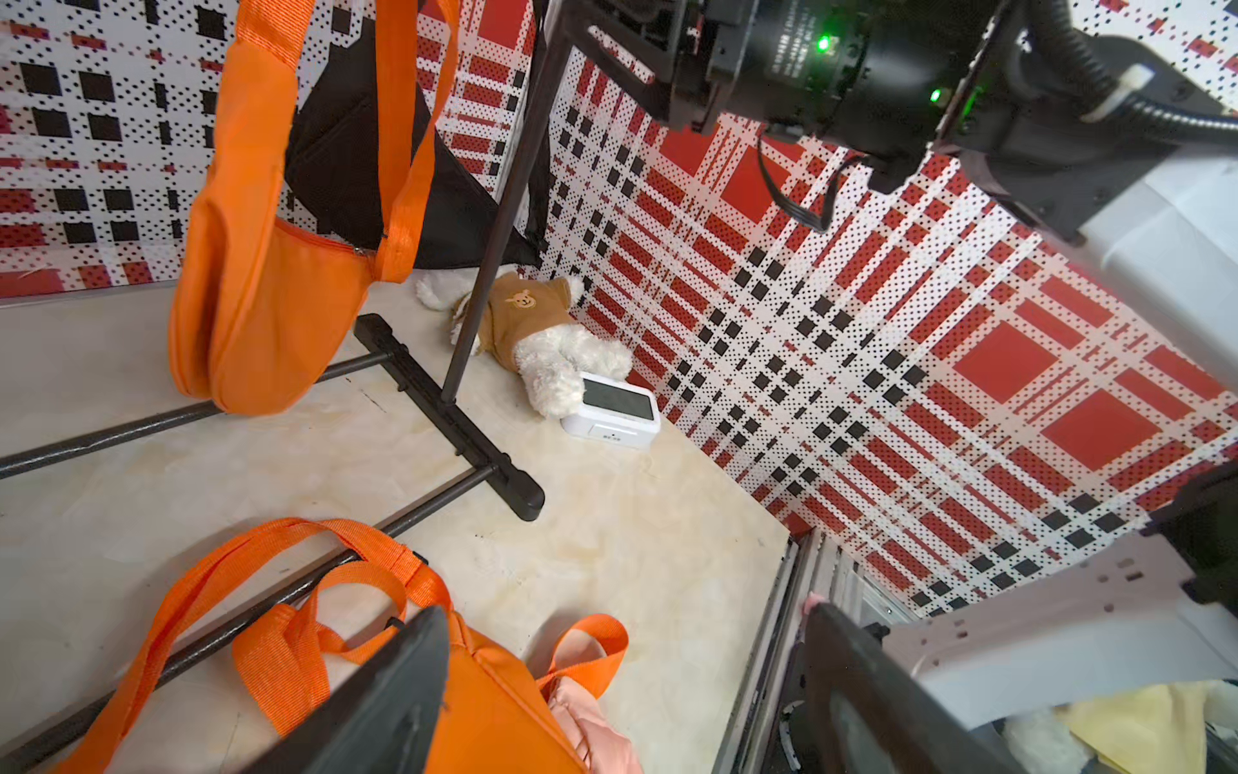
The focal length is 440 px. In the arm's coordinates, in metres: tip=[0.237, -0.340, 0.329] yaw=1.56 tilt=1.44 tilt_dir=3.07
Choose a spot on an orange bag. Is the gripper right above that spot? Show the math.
Orange bag: pixel (496, 732)
Spot straight below the gripper: below the image
Error right in the image ≈ 0.025 m
Error up in the image ≈ 0.058 m
Image right, in the arm's axes = (cos(yaw), sin(yaw)) = (cos(1.56), sin(1.56)) = (0.011, 1.000)
Image up, in the arm's axes = (-sin(yaw), cos(yaw)) = (-1.000, 0.011)
Move = error right * image right + error up * image up = 0.025 * (0.011, 1.000) + 0.058 * (-1.000, 0.011) = (-0.058, 0.026) m
Target = tip + move = (0.237, -0.340) + (-0.058, 0.026) = (0.179, -0.314) m
Distance to move = sqrt((-0.058)^2 + 0.026^2) = 0.064 m
Lined up (within 0.02 m)? 0.064 >= 0.02, so no
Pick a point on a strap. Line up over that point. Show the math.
Strap: pixel (406, 181)
Spot straight below the gripper: below the image
Error right in the image ≈ -0.153 m
Error up in the image ≈ 0.280 m
Image right, in the arm's axes = (cos(yaw), sin(yaw)) = (cos(1.56), sin(1.56)) = (0.011, 1.000)
Image up, in the arm's axes = (-sin(yaw), cos(yaw)) = (-1.000, 0.011)
Move = error right * image right + error up * image up = -0.153 * (0.011, 1.000) + 0.280 * (-1.000, 0.011) = (-0.282, -0.150) m
Target = tip + move = (0.237, -0.340) + (-0.282, -0.150) = (-0.045, -0.490) m
Distance to move = sqrt((-0.282)^2 + (-0.150)^2) = 0.319 m
Already lined up (within 0.02 m)? 0.319 >= 0.02, so no
